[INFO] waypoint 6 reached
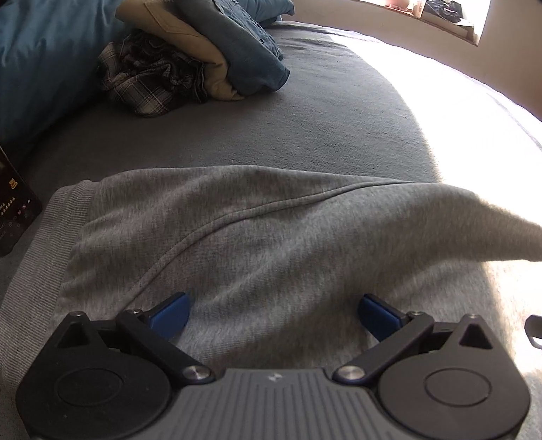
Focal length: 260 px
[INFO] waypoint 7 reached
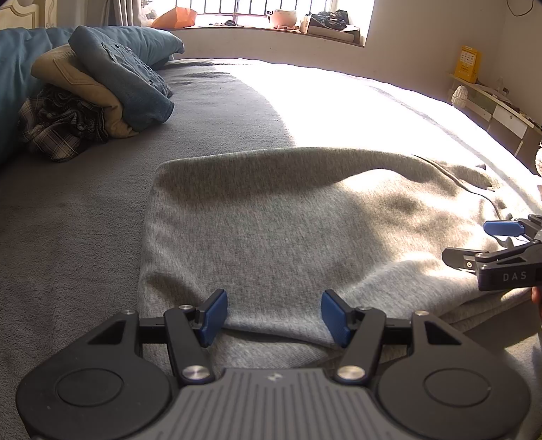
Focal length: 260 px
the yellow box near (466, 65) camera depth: 1213 mm
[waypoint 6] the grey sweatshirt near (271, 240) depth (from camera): 168 mm
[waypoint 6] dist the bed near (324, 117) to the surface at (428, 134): 146 mm
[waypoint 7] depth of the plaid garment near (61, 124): 284 mm
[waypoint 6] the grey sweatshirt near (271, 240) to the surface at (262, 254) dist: 12 mm
